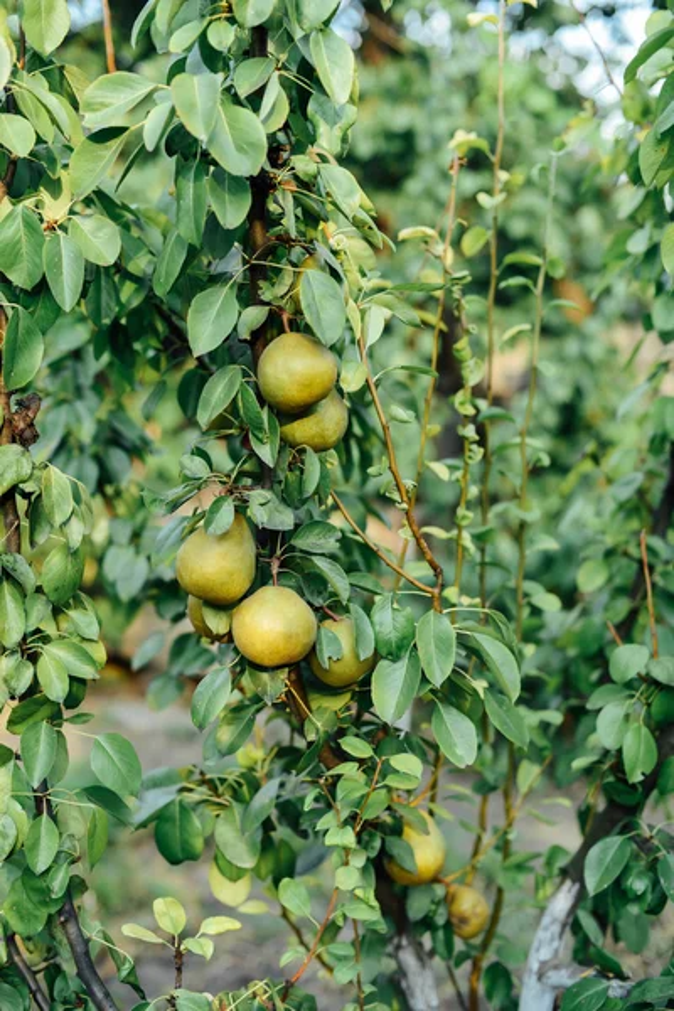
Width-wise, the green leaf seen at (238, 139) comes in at 4 cm.
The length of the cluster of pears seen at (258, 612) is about 17 cm.
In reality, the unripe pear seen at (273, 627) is 6 cm wide.
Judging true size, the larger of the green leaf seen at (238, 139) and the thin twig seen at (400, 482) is the thin twig.
